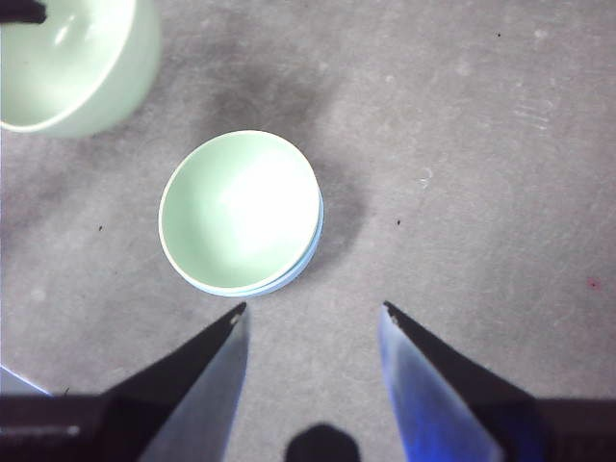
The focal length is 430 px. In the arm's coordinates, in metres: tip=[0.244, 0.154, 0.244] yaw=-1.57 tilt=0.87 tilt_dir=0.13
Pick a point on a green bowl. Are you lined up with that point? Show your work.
Green bowl: pixel (241, 204)
Going straight down, the gripper lands at: (356, 403)
Offset right in the picture ≈ -0.100 m
Offset up in the picture ≈ 0.169 m
Picture right, in the arm's axes = (cos(yaw), sin(yaw)) = (cos(-1.57), sin(-1.57)) = (0.001, -1.000)
Picture up, in the arm's axes = (-sin(yaw), cos(yaw)) = (1.000, 0.001)
Move = offset right × picture right + offset up × picture up = -0.100 × (0.001, -1.000) + 0.169 × (1.000, 0.001) = (0.169, 0.100) m
Target = tip + move = (0.244, 0.154) + (0.169, 0.100) = (0.413, 0.254) m
Distance to move = √(0.169² + 0.100²) = 0.196 m
Lined up (within 0.02 m)? 0.196 ≥ 0.02, so no
